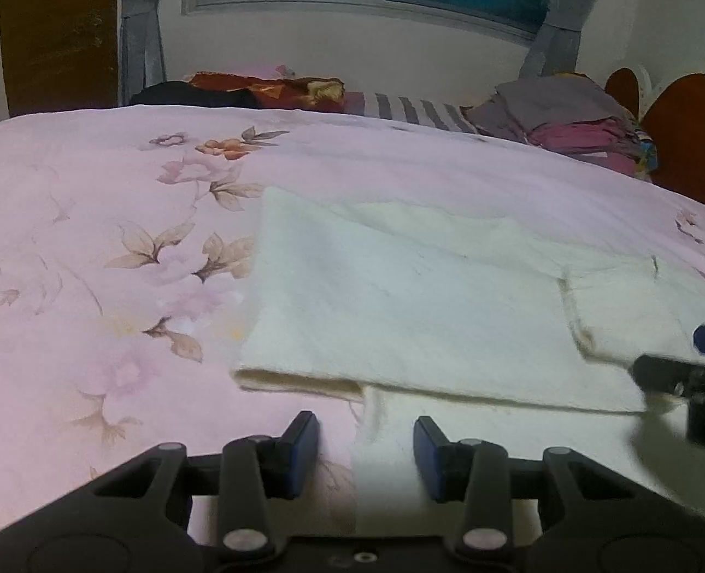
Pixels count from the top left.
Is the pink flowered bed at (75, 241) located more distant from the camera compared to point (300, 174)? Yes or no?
No.

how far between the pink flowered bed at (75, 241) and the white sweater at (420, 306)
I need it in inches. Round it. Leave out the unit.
8

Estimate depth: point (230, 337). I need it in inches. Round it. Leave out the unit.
7

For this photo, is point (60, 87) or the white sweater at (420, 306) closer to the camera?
white sweater at (420, 306)

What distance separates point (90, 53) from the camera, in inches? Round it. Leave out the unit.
52

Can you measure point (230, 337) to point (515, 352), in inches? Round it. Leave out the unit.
5

